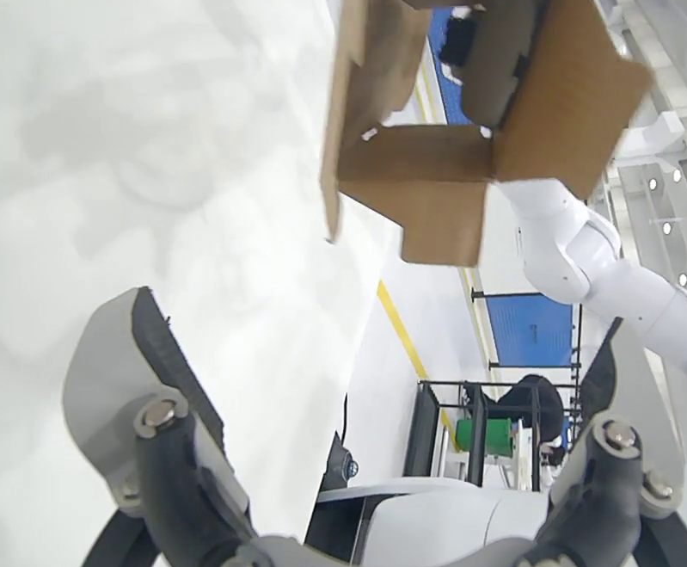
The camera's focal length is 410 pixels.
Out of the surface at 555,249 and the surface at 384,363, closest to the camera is the surface at 555,249.
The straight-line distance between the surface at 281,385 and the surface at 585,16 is 35.6 cm.
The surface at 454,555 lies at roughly 46.6 cm from the camera.
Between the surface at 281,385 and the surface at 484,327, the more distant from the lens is the surface at 484,327.
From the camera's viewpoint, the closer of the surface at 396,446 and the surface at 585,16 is the surface at 585,16.
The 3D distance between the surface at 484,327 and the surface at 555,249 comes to 372.3 cm.
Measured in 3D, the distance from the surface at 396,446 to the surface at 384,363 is 49.2 cm.
